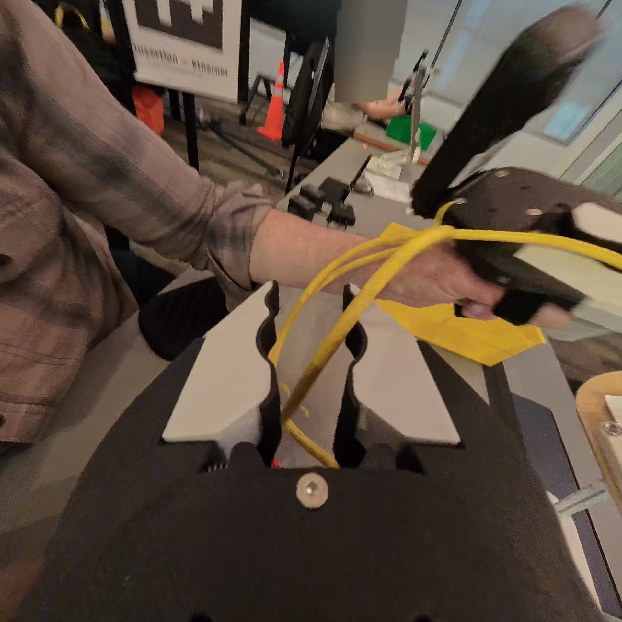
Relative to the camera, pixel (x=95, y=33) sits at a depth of 109.4cm.
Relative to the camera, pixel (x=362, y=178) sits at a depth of 114.8cm.
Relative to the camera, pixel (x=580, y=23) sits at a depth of 10.9cm.
